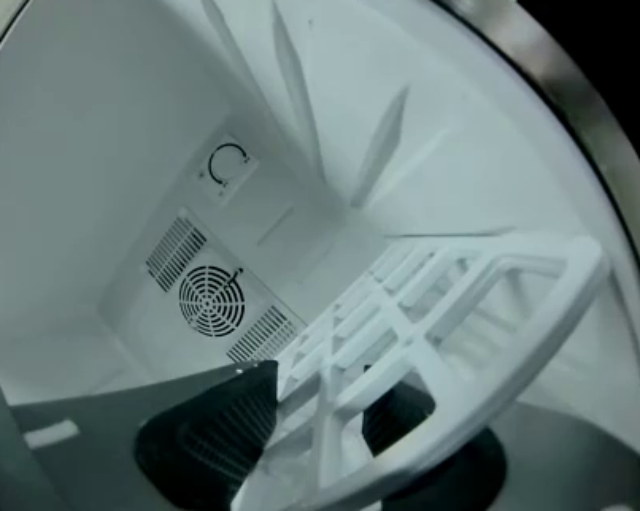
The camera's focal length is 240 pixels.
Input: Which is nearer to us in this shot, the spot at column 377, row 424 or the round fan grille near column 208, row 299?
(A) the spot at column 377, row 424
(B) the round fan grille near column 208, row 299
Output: A
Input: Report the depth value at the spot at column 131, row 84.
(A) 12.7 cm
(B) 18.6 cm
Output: A
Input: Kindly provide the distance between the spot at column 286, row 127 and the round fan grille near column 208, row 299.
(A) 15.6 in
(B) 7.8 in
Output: B
